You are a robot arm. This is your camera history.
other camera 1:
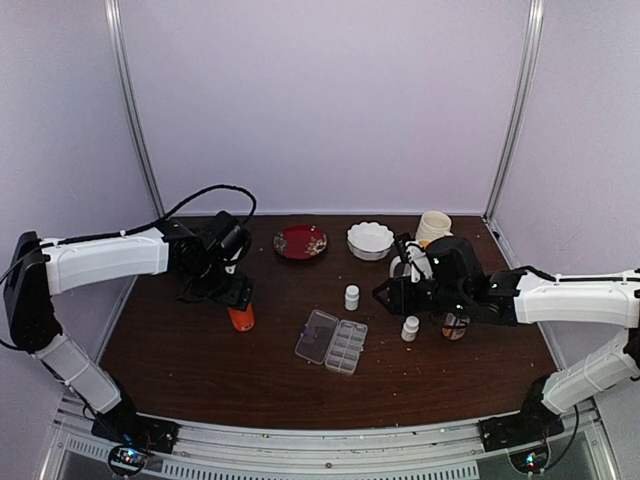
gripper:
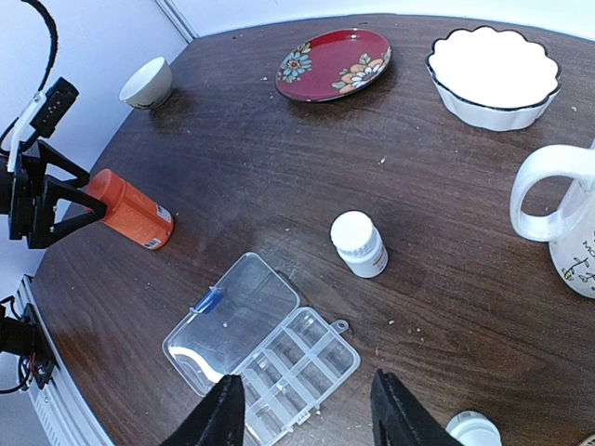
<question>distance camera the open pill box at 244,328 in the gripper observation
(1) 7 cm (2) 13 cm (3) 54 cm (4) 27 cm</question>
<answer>4</answer>
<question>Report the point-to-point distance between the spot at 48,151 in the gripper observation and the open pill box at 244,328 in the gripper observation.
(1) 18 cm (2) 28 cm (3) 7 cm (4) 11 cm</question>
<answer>2</answer>
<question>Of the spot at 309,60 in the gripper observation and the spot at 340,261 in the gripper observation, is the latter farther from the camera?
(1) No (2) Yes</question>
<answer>1</answer>
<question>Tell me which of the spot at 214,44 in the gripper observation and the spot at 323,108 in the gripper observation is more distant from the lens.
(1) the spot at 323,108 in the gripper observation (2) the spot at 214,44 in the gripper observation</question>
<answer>2</answer>
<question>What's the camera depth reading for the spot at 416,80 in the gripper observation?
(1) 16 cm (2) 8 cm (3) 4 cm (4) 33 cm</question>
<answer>4</answer>
